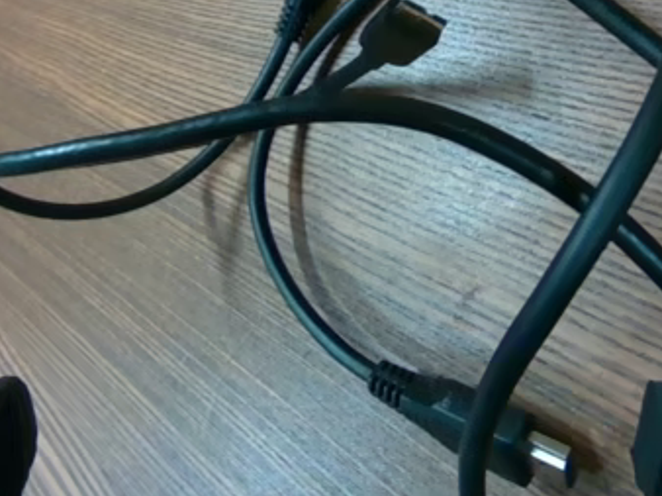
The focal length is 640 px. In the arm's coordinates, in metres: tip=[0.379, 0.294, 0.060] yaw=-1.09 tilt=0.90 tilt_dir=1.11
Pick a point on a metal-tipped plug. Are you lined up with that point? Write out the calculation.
Metal-tipped plug: pixel (539, 457)
Going straight down, the gripper lands at: (525, 391)
Gap right in the image: about 0.004 m
Gap up in the image: about -0.013 m
Image right, in the arm's axes = (cos(yaw), sin(yaw)) = (cos(-1.09), sin(-1.09)) = (0.462, -0.887)
Image up, in the arm's axes = (-sin(yaw), cos(yaw)) = (0.887, 0.462)
Move = gap right * image right + gap up * image up = 0.004 * (0.462, -0.887) + (-0.013) * (0.887, 0.462) = (-0.010, -0.010) m
New position = tip + move = (0.379, 0.294) + (-0.010, -0.010) = (0.369, 0.284) m
Length of the move = sqrt((-0.010)^2 + (-0.010)^2) = 0.014 m
Lined up (within 0.02 m)? 0.014 < 0.02, so yes
